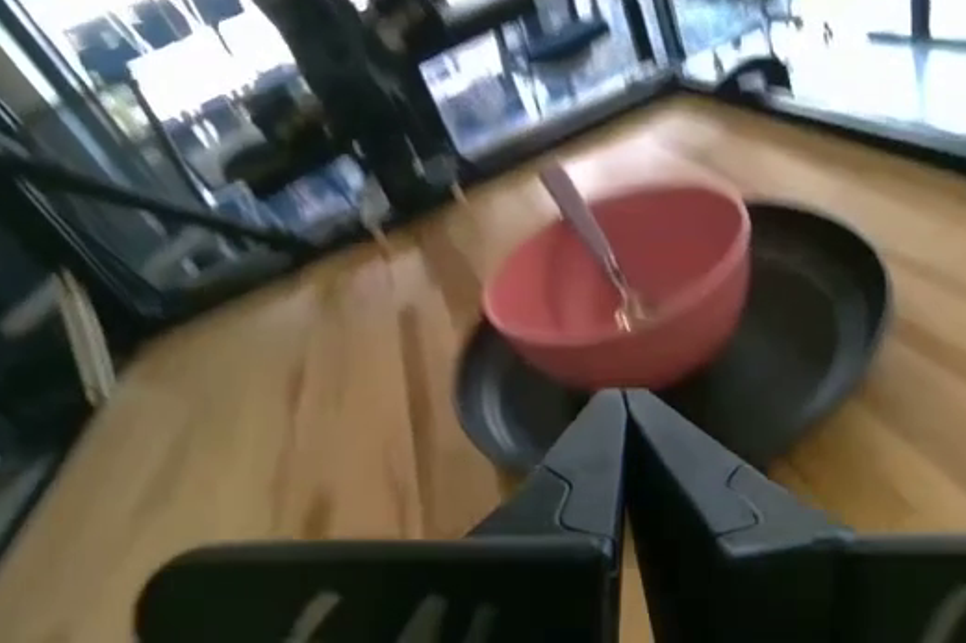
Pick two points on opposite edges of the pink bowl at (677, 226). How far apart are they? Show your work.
Actual span ~ 14.6 cm
Edges: (486, 287), (746, 287)
Span in the image = 746 - 486 = 260 px
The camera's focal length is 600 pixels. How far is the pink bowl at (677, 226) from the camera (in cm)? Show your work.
Depth = focal length * actual span / span in the image = 600 * 14.6 / 260 = 33.7 cm
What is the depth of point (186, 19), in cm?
287.8
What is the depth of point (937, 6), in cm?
337.1
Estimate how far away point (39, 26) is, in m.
2.711
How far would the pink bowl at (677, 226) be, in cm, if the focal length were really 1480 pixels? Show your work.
Depth = focal length * actual span / span in the image = 1480 * 14.6 / 260 = 83.1 cm
